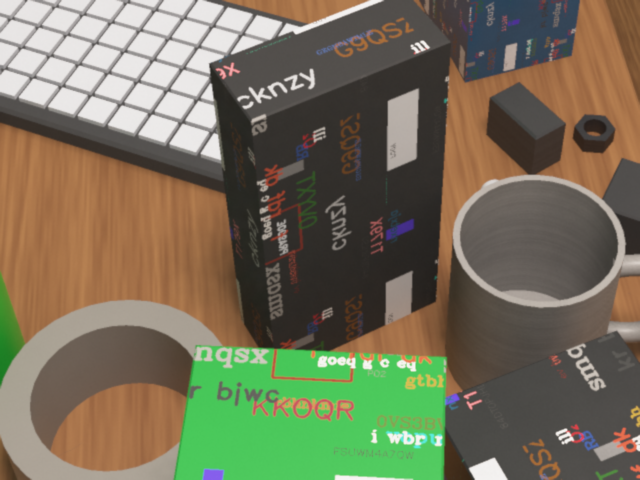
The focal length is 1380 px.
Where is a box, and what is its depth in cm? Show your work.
Location: (335, 173)
Endpoints: (225, 191), (443, 163)
Apparent size = √((443 - 225)² + (191 - 163)²) = 220 px
Real size ≈ 9.7 cm
Distance = focal length · real size / apparent size = 1380 · 9.7 / 220 = 60.8 cm
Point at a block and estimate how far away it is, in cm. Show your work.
Location: (525, 129)
Endpoints: (492, 97), (559, 160)
Apparent size = √((559 - 492)² + (160 - 97)²) = 92 px
Real size ≈ 5.1 cm
Distance = focal length · real size / apparent size = 1380 · 5.1 / 92 = 76.5 cm
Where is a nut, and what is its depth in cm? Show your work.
Location: (595, 126)
Endpoints: (574, 131), (613, 135)
Apparent size = √((613 - 574)² + (135 - 131)²) = 39 px
Real size ≈ 2.1 cm
Distance = focal length · real size / apparent size = 1380 · 2.1 / 39 = 74.3 cm
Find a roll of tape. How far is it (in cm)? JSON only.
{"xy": [89, 369], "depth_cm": 65.0}
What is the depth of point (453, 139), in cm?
76.5
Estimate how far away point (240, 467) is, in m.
0.447
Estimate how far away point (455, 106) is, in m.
0.781
